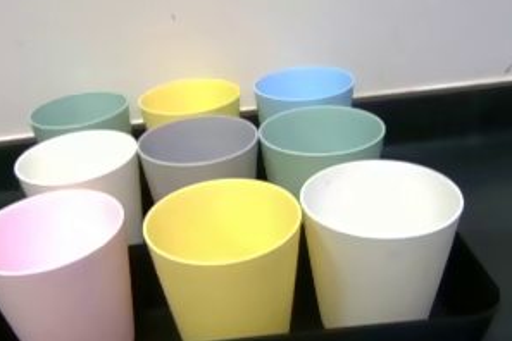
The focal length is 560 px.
1. How wide is the white cup seen at (383, 240), for grasping purposes in cm?
6.7 centimeters
2. Along the viewing direction, how far away is the pink cup seen at (54, 271) in cm?
24.9 centimeters
